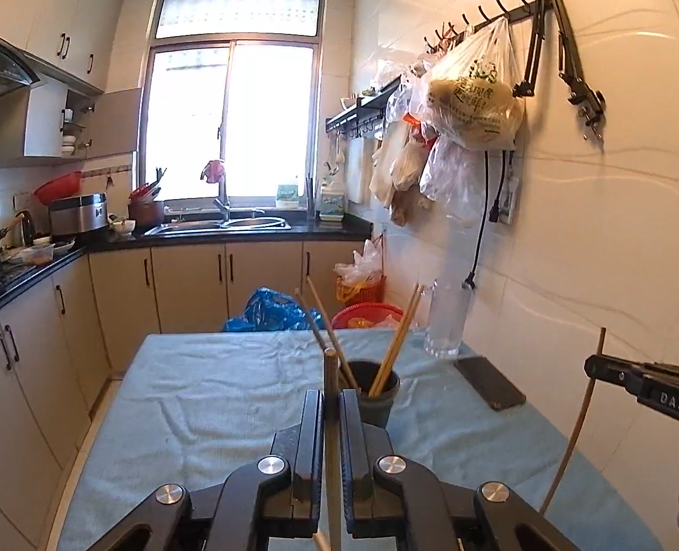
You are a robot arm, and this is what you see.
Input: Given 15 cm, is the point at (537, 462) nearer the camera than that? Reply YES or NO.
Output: NO.
